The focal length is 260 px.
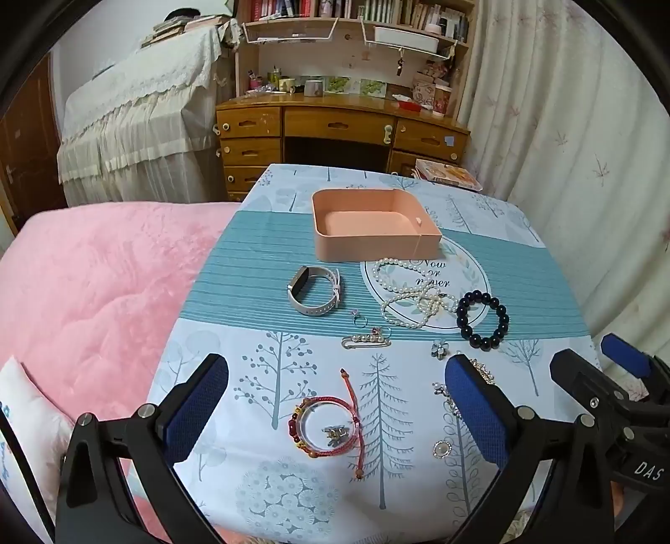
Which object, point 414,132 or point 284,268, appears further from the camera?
point 414,132

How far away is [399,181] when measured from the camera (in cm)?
53.9

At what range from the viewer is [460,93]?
933 millimetres

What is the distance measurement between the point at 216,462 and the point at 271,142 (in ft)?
3.975

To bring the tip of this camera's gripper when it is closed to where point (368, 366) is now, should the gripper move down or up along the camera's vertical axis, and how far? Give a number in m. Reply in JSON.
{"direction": "down", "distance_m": 0.050}

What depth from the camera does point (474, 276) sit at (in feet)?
1.165

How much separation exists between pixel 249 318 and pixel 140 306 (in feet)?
1.090

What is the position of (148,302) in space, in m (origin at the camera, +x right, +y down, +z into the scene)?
(-0.383, 0.038, 0.431)

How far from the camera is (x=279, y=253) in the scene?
359mm

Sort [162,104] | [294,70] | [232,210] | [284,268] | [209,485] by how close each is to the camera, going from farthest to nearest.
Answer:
[294,70] > [162,104] > [232,210] > [284,268] > [209,485]

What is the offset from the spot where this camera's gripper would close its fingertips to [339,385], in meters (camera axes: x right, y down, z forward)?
(0.006, 0.065, 0.111)

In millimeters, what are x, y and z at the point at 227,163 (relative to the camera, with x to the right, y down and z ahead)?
(-540, -615, 1132)

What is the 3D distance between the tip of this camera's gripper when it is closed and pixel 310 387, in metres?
0.128

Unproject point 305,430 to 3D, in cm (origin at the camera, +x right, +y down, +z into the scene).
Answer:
(-2.5, 13.5, 20.9)

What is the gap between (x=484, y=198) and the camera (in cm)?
54.7

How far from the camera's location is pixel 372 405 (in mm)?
228

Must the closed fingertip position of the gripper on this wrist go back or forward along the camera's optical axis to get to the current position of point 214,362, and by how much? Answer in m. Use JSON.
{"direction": "back", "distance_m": 0.034}

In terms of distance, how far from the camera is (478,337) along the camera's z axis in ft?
0.882

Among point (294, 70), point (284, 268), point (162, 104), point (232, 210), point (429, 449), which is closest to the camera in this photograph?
point (429, 449)

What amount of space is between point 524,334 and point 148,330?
0.630 metres

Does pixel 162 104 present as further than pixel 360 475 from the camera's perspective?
Yes

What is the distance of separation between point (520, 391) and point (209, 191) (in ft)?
4.882

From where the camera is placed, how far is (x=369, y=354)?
26.5 cm

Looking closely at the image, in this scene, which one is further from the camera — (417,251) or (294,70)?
(294,70)

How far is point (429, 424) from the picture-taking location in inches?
8.45

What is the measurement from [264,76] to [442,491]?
1796mm

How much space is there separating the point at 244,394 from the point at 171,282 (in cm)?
36.8
